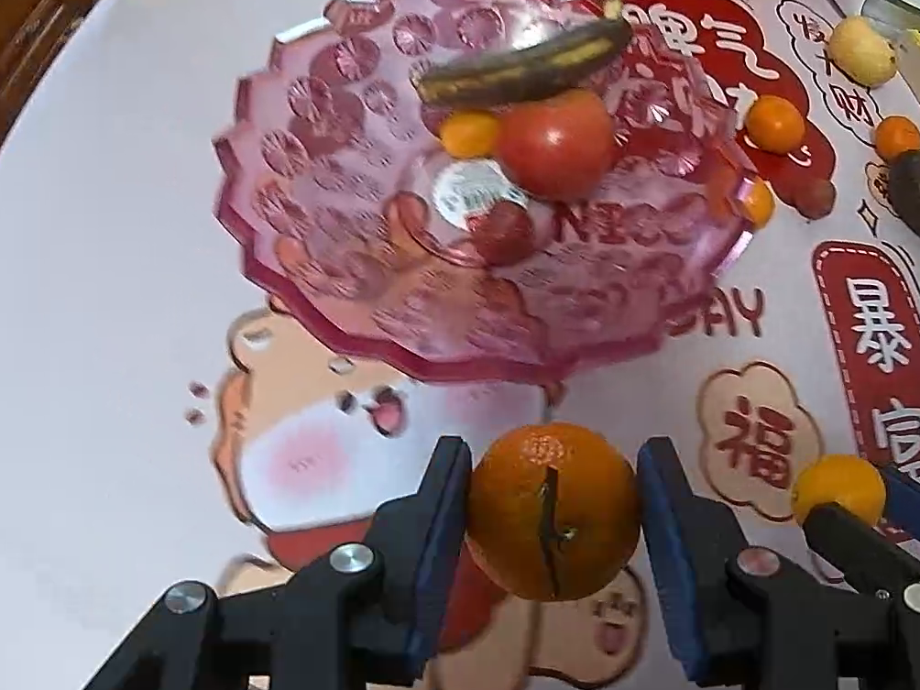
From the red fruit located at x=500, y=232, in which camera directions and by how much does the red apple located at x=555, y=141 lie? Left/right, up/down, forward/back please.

Right 0.03 m, then up 0.05 m, then back 0.01 m

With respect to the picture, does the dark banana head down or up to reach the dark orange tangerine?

Down

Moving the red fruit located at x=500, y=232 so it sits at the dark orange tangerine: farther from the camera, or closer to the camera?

Closer

